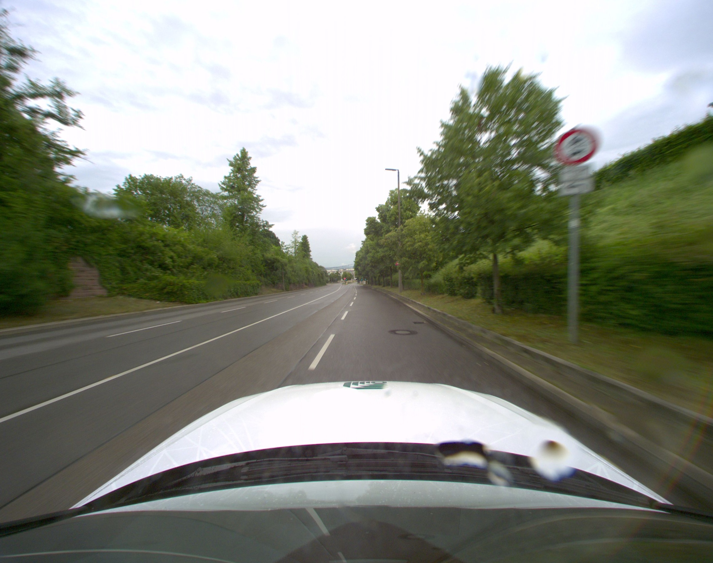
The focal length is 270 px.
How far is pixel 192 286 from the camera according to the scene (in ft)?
56.8

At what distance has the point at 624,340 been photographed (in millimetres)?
4248

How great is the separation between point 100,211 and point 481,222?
60.9 feet

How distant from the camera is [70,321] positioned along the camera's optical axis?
380 inches

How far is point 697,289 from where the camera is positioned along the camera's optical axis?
11.8 feet

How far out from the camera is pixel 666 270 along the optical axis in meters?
3.91

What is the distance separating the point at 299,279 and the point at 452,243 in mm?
44873

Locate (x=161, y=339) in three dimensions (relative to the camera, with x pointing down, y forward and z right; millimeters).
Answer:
(1593, 7227, -5422)

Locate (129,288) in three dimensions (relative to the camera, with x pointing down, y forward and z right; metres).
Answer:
(0.50, 15.20, -13.21)

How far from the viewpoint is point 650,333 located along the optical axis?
13.9ft

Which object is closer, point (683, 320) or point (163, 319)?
point (683, 320)

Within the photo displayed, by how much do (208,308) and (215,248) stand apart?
9.79 m

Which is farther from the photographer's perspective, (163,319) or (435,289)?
(435,289)

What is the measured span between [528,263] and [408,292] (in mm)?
15279

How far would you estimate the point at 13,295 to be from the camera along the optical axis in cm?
890

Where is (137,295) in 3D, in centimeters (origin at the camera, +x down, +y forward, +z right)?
(88, 1537, -1288)

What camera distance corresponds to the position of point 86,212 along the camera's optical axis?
1369 cm

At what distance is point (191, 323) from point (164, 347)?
12.9ft

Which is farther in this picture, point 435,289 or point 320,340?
point 435,289

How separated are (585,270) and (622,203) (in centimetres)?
1363

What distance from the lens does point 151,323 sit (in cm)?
985

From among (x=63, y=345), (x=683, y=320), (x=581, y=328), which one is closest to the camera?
(x=683, y=320)

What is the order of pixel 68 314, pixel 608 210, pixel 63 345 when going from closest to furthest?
pixel 63 345, pixel 68 314, pixel 608 210
